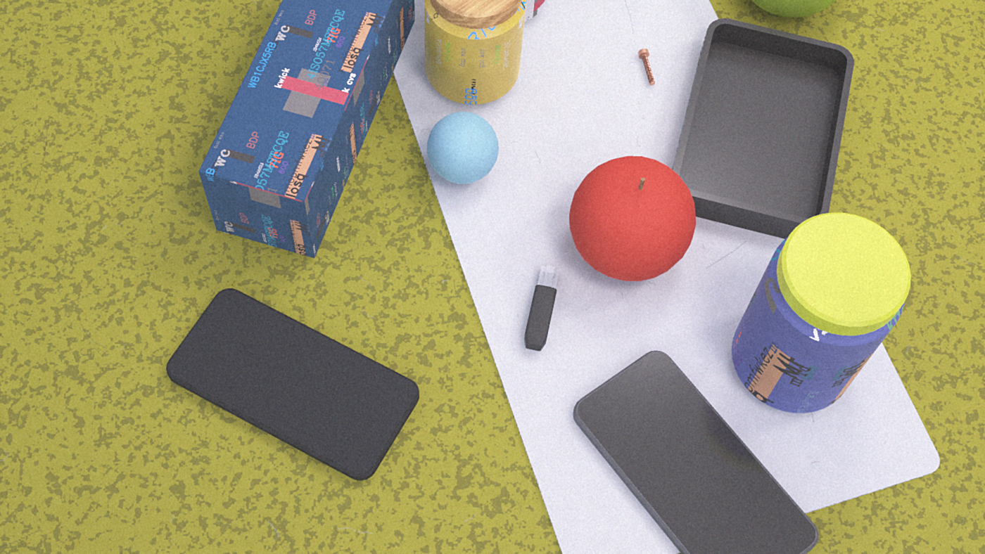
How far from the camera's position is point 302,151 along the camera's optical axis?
0.752 meters

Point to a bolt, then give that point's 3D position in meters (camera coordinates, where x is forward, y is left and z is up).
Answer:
(644, 58), at (0.876, -0.105, 0.151)

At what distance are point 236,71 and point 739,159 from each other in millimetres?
345

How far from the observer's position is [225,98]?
855 mm

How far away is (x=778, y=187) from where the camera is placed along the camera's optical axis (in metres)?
0.834

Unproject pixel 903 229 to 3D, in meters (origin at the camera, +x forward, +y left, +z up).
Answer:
(0.829, -0.268, 0.031)

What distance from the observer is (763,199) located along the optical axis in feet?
2.721

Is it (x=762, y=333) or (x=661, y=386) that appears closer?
(x=762, y=333)

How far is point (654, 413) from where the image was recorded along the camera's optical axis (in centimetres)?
75.1

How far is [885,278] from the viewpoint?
66.9cm

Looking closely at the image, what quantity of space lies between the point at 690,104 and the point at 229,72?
313 mm

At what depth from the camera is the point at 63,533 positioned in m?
0.714

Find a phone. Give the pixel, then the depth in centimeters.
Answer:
(689, 465), 73.7 centimeters

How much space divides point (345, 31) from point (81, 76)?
0.198 metres

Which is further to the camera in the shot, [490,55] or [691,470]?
[490,55]

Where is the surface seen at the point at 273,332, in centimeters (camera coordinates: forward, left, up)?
(76.8, 13.3, -3.3)

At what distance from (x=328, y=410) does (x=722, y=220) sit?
0.922 ft

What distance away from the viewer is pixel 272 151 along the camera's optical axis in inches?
29.57

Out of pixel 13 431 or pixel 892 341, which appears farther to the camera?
pixel 892 341
